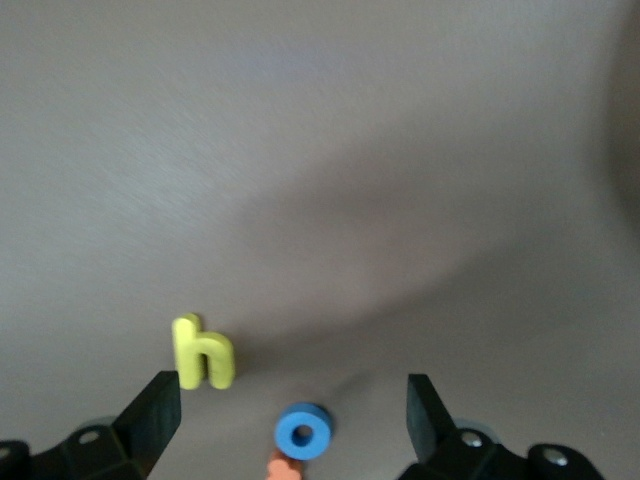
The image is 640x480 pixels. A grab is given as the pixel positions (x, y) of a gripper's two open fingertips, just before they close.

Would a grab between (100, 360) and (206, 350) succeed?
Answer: No

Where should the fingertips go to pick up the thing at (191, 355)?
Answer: [[158, 349], [257, 348]]

